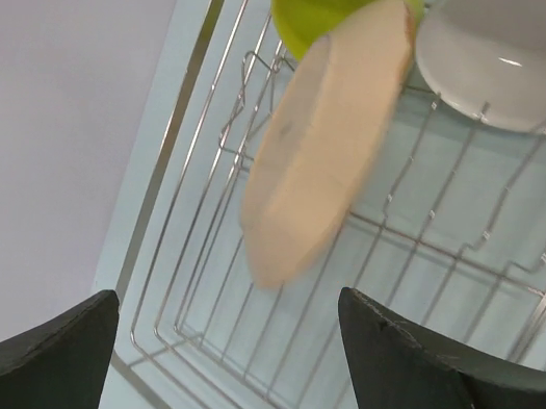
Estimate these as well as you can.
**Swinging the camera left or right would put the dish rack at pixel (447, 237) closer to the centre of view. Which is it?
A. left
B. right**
B. right

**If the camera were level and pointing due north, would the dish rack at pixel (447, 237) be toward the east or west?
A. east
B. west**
A. east

